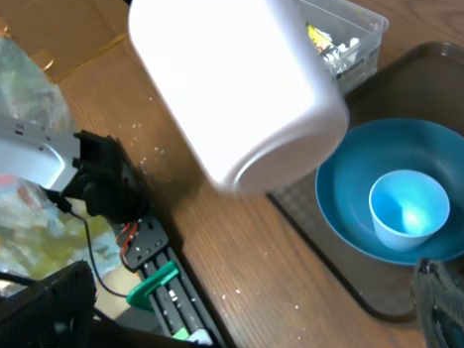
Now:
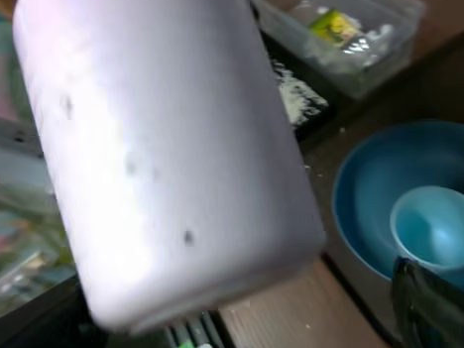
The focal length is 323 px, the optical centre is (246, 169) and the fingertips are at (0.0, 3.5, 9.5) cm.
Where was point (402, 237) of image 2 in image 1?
[377, 213]
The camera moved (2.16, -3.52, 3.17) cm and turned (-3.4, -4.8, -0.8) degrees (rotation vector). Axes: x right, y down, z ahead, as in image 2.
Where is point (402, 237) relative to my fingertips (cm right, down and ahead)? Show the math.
In image 1: (377, 213)
Lens distortion: small
Without the rotation = (377, 213) rotated by (3.4, 4.8, 0.8) degrees = (408, 197)
Disparity in y = 197 - 237 = -40 px
Pixels from centre = 197 - 169 = 28 px
Depth = (focal length * move down - pixels from centre * move ahead) / disparity = (323 * (-3.52) - 28 * 3.17) / (-40) = (-1136.96 - 88.76) / (-40) = -1225.72 / (-40) = 30.6 cm
Right of the camera = (x - centre x) * depth / focal length = (402 - 246) * 30.6 / 323 = 14.8 cm
Down from the camera = (y - centre y) * depth / focal length = (237 - 169) * 30.6 / 323 = 6.4 cm
From the fingertips = (right, down, depth) - fingertips = (14.8, 6.4, 30.6) - (0.0, 3.5, 9.5) = (14.8, 2.9, 21.1) cm
Would closing now pinch that exact spot? no
